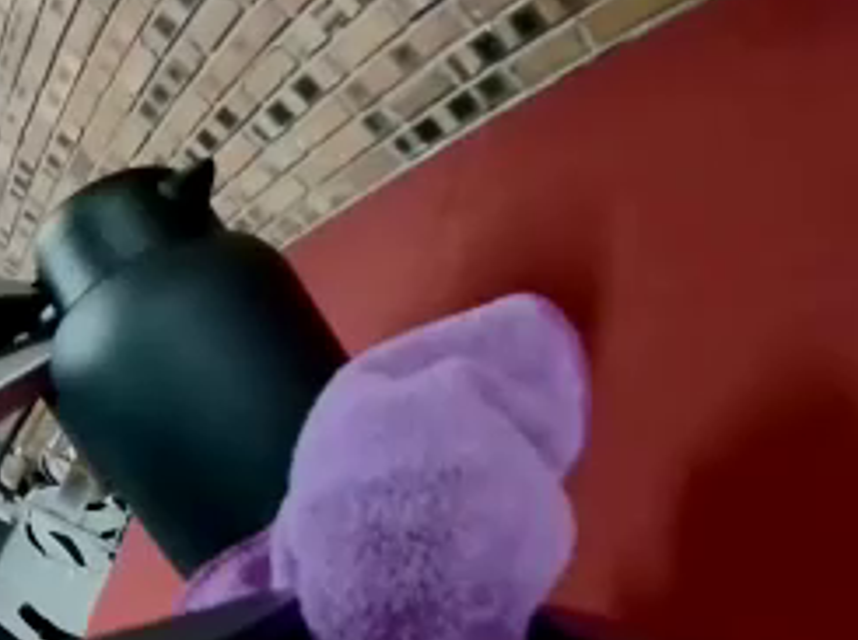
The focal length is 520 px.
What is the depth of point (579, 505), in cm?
22.3
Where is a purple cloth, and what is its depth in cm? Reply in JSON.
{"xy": [418, 536], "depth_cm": 8.4}
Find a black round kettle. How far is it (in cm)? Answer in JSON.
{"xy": [194, 351], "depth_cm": 22.7}
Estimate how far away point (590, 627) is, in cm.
7.9
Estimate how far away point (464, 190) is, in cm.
48.7
